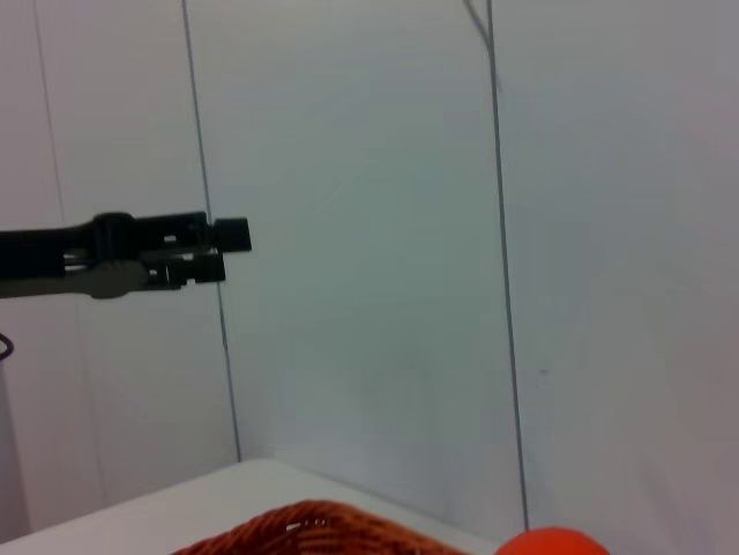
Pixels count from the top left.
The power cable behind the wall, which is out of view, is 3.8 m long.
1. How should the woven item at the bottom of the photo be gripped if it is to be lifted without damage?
Gently, by its rim.
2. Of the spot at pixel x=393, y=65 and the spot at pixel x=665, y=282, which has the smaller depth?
The spot at pixel x=665, y=282.
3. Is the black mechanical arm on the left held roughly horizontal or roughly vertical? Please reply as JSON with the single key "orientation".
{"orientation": "horizontal"}
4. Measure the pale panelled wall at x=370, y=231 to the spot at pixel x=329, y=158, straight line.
About 0.077 meters.
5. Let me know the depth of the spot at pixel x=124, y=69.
About 0.815 meters.
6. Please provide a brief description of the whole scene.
A black mechanical arm reaches in from the left in front of pale walls divided by dark vertical seams. Below it is a white surface, with the upper part of a reddish-brown woven basket and a rounded, bright orange-red object visible at the bottom edge.
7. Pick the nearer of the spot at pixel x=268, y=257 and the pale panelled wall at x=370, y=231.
The pale panelled wall at x=370, y=231.
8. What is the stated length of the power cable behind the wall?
3.8 m
